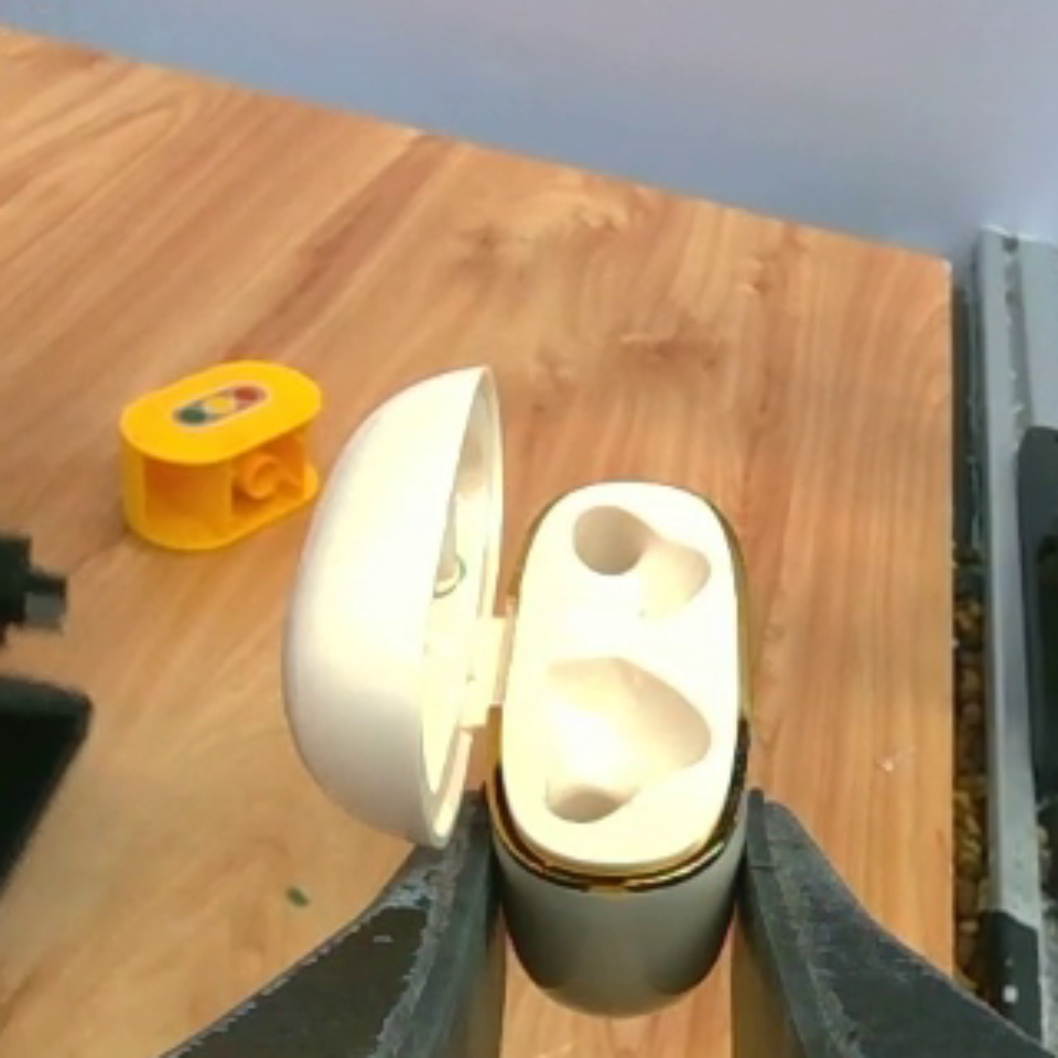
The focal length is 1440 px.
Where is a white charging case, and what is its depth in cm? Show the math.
Position in the image: (610, 676)
Edges: (306, 556), (741, 815)
Span in pixels = √((741 - 306)² + (815 - 556)²) = 506 px
Physical span ≈ 4.2 cm
Distance = focal length · physical span / span in pixels = 1440 · 4.2 / 506 = 12.0 cm
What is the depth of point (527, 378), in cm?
52.5
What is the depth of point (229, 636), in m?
0.390
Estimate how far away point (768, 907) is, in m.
0.112
